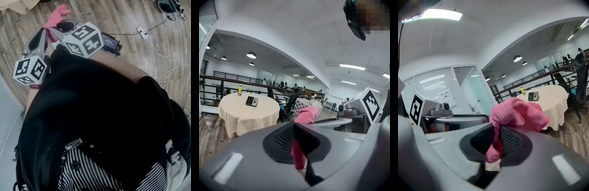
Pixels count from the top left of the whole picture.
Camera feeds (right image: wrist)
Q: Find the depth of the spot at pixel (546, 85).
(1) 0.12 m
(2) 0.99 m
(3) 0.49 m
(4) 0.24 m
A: (2)
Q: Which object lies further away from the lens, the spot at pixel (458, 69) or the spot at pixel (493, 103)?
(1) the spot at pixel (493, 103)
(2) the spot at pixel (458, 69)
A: (1)
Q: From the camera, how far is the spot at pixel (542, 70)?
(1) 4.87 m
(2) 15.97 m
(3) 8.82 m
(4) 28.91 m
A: (1)
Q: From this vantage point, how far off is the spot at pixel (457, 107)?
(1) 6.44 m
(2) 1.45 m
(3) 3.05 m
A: (2)
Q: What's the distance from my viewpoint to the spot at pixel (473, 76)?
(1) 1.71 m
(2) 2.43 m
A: (2)
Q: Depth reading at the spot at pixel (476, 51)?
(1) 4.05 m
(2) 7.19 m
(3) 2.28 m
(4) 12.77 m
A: (3)
